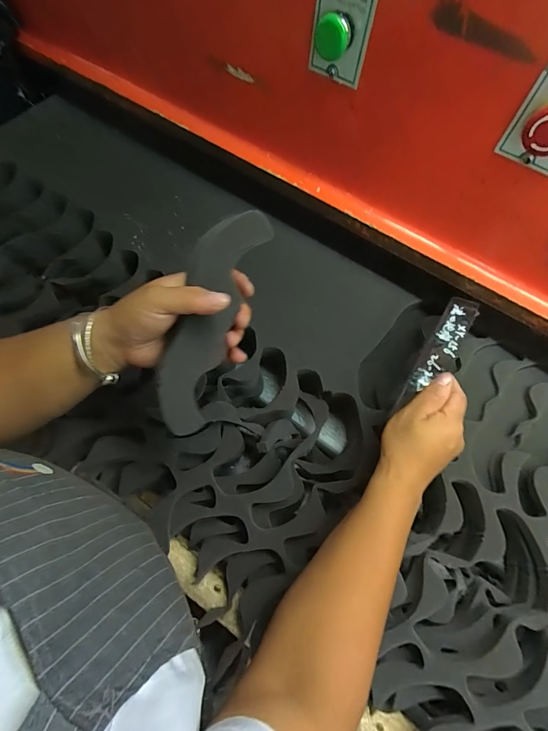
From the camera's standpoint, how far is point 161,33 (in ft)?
2.210

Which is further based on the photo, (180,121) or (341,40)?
(180,121)

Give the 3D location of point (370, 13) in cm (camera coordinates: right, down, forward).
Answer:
(9.0, -32.7, 34.0)

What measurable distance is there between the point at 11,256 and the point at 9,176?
0.464ft

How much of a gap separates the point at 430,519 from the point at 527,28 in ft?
1.471

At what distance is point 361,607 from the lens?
11.87 inches

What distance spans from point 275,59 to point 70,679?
727 mm

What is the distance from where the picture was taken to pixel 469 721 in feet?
1.099

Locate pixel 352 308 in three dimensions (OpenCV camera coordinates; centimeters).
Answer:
(12.4, -8.9, 57.5)

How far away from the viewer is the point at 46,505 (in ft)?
0.804

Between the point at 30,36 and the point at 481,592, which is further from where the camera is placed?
the point at 30,36

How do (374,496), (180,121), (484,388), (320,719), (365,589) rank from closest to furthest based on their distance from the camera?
(320,719), (365,589), (374,496), (484,388), (180,121)

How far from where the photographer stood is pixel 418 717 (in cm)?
36.9

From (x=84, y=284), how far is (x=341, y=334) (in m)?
0.384

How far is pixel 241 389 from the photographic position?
479mm

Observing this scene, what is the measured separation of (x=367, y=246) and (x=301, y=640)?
0.453m

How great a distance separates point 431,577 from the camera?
36.7 centimetres

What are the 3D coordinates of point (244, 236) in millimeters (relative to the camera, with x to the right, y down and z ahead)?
(-26, -114, 322)

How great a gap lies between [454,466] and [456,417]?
0.338ft

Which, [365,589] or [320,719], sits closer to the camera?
[320,719]

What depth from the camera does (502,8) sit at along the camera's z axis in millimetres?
286

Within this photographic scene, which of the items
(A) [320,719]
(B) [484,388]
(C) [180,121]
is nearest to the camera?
(A) [320,719]

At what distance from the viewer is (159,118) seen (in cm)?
55.5
